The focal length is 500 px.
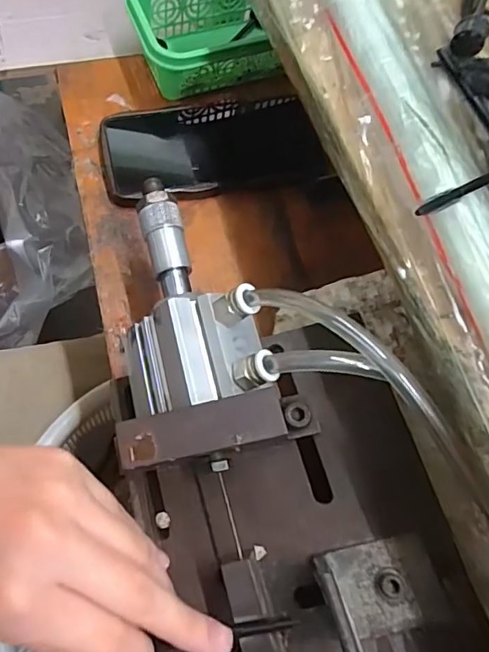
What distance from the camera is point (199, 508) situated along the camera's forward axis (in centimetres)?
27.4

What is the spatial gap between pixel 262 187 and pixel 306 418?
0.606 ft

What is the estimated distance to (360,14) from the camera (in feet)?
0.820

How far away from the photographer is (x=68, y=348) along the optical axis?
1.752 ft

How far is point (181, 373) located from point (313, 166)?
0.698ft

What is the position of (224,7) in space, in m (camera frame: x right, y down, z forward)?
(-0.019, -0.273, 0.404)

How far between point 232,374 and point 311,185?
0.198m

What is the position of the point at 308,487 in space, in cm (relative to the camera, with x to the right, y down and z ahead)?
(2.7, 7.8, 27.5)

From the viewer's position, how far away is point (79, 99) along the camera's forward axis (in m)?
0.370

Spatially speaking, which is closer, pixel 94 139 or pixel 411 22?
pixel 411 22

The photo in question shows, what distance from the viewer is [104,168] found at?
0.350 m

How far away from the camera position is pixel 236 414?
0.706ft

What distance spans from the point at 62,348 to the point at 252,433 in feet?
1.233

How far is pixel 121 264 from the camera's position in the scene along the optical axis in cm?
33.7

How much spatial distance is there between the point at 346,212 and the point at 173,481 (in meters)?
0.225

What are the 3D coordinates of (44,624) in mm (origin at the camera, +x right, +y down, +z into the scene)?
(-69, 99, 170)

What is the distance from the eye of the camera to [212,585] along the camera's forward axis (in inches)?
10.40

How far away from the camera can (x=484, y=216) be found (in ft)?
0.712

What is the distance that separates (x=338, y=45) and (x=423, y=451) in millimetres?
210
